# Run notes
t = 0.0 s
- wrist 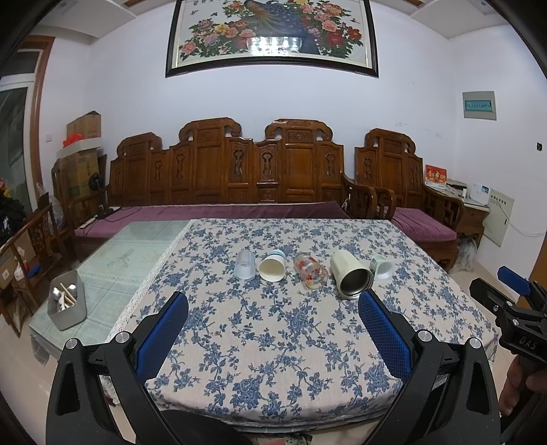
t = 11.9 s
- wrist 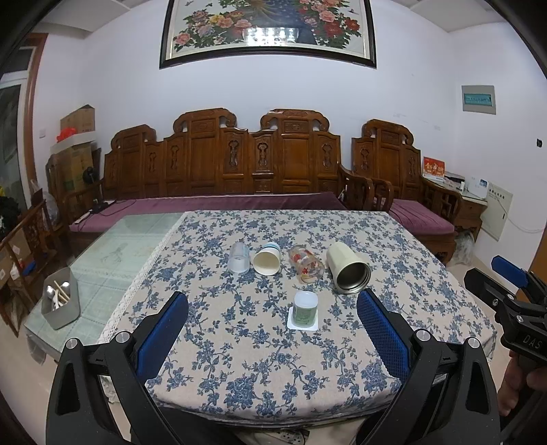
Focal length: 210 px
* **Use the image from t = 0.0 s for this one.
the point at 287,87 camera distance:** 1.36 metres
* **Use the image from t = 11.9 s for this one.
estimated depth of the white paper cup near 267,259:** 0.53 metres
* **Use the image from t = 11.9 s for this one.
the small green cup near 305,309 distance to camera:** 0.37 metres
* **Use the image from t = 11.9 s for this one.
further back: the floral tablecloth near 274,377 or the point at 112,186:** the point at 112,186
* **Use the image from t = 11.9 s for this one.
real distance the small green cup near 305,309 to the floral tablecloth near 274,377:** 0.14 metres
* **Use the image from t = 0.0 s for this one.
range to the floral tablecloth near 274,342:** 0.37 metres
